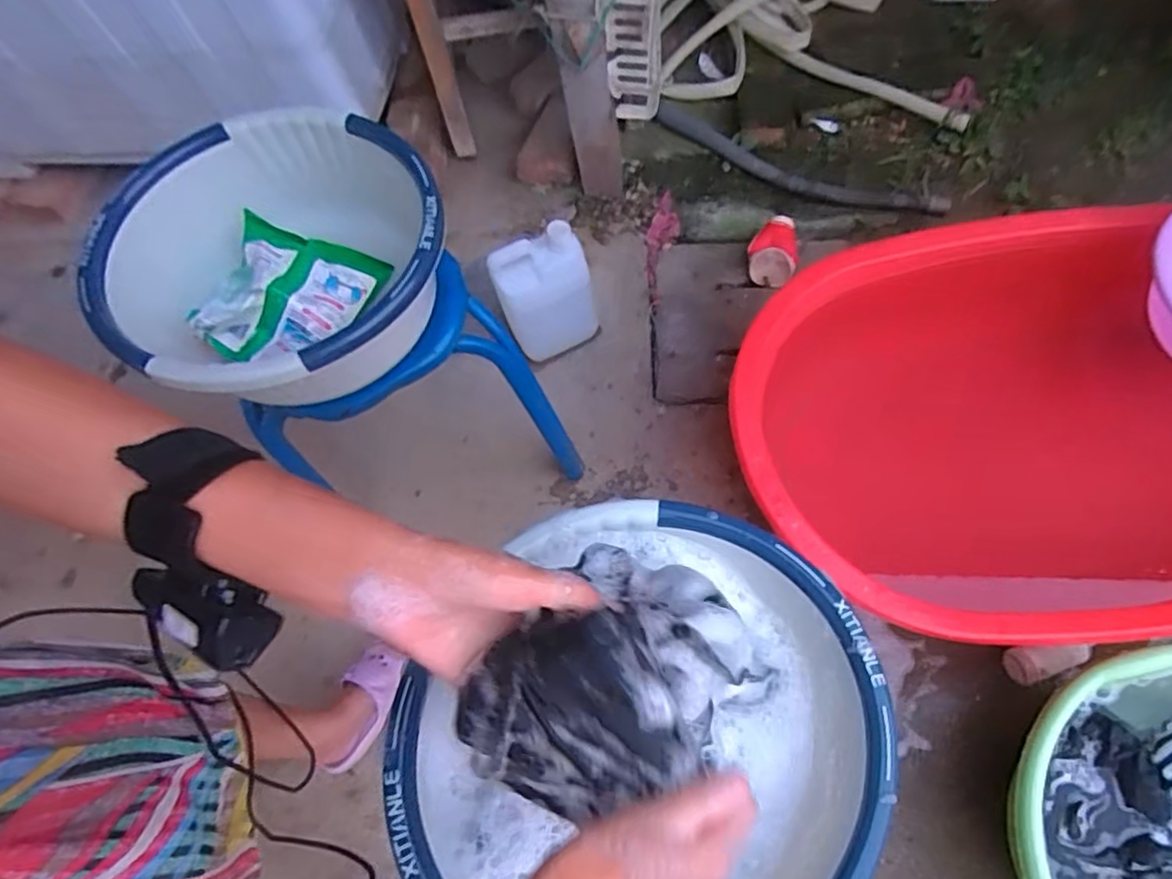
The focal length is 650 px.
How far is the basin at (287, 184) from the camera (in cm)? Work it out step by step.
Endpoints: (80, 258), (441, 258)
True size ≈ 38.3 cm
Size in the image = 441 − 80 = 361 px
Depth = focal length × true size ÷ size in the image = 650 × 38.3 ÷ 361 = 69.0 cm
